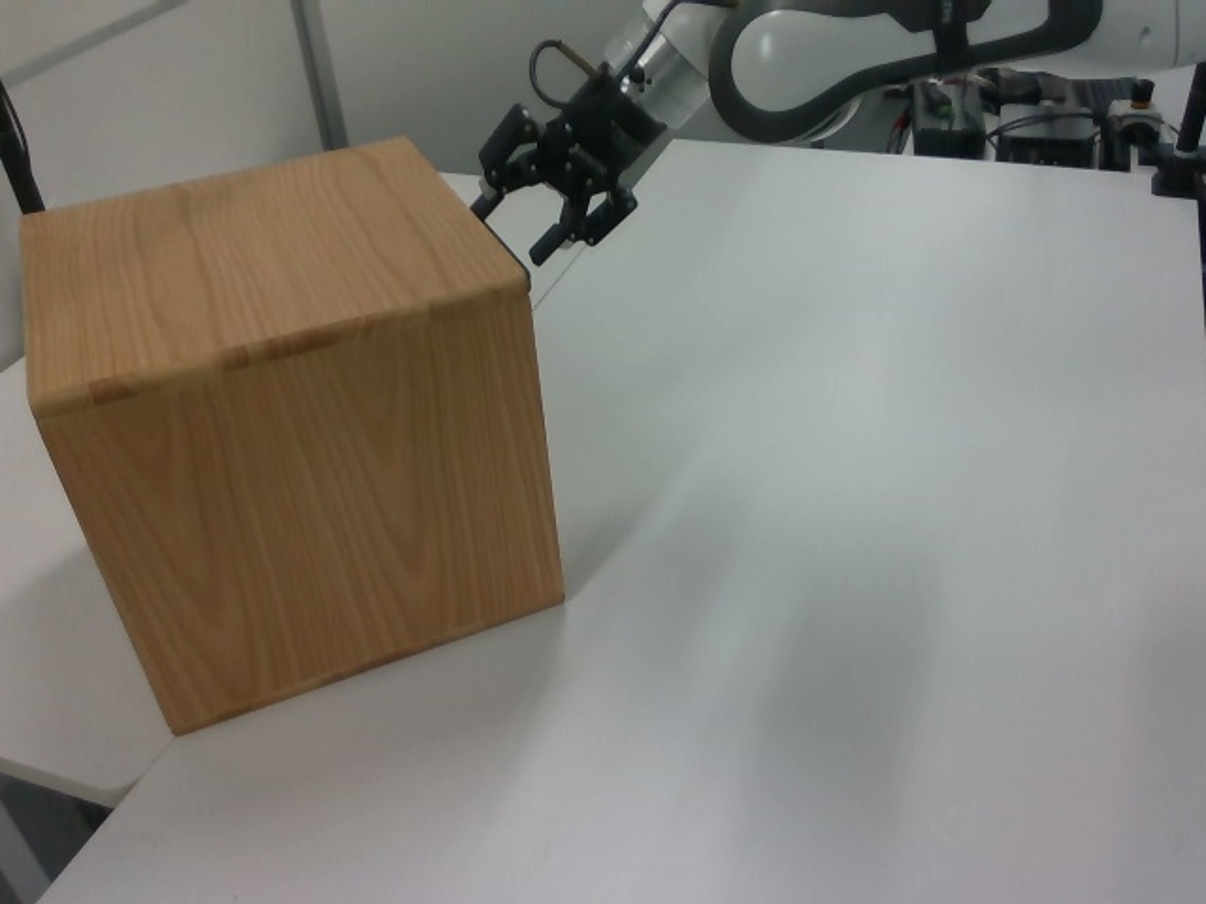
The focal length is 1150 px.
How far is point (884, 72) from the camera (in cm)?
77.9
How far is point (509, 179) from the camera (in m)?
0.96
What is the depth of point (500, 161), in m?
0.94
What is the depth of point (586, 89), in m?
0.94
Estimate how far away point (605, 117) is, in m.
0.92
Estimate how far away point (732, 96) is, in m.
0.80
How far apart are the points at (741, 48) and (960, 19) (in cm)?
14.5
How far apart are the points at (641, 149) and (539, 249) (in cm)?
14.0
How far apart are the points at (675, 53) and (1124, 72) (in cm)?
32.3
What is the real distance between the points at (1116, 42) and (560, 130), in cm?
41.7
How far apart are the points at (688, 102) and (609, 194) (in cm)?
12.3
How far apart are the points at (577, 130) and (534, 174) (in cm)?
5.2
